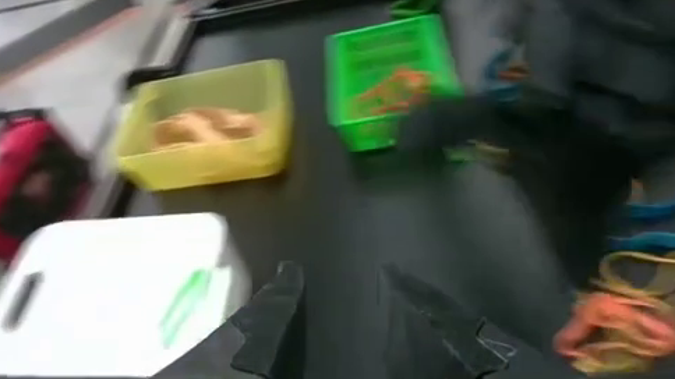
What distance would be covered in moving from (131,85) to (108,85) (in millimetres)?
1919

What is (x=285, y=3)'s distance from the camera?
68.5 cm

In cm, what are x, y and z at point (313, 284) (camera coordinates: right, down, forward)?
(-2.2, 8.5, 40.0)

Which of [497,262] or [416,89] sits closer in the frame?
[497,262]

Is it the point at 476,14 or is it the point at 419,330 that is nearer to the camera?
the point at 419,330

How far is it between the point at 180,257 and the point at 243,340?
38.1cm

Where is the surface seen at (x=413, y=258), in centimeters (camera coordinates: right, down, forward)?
(6.5, 6.0, 39.6)

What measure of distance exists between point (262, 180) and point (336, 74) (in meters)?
0.138

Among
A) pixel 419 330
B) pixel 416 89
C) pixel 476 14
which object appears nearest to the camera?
pixel 419 330

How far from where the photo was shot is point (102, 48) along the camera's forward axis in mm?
2531

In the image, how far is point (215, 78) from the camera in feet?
1.734

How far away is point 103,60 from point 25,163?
116.1 centimetres

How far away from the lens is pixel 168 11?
8.575 feet

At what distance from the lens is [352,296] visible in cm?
38.6

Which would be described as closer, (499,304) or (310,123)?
(499,304)

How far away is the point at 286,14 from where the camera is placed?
27.05 inches

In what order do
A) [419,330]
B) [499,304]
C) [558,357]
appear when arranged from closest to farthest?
[419,330] < [558,357] < [499,304]

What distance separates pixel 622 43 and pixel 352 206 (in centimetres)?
27.8

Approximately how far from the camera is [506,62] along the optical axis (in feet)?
1.696

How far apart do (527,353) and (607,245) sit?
0.633ft

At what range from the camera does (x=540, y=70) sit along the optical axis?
214 millimetres

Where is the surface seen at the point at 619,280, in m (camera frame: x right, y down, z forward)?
(0.210, 0.069, 0.351)

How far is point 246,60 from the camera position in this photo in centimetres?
63.8
